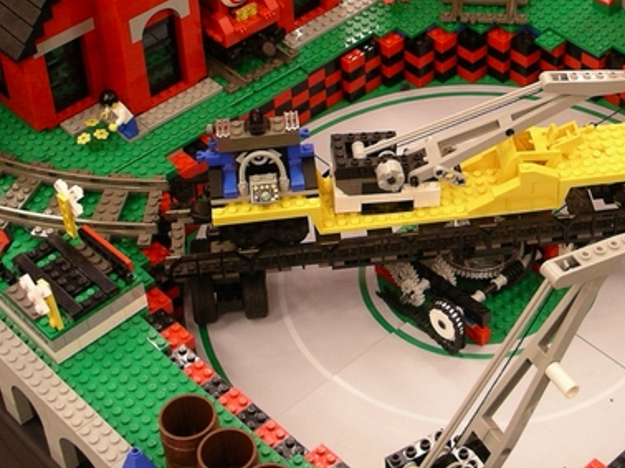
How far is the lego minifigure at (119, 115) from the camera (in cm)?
95.1
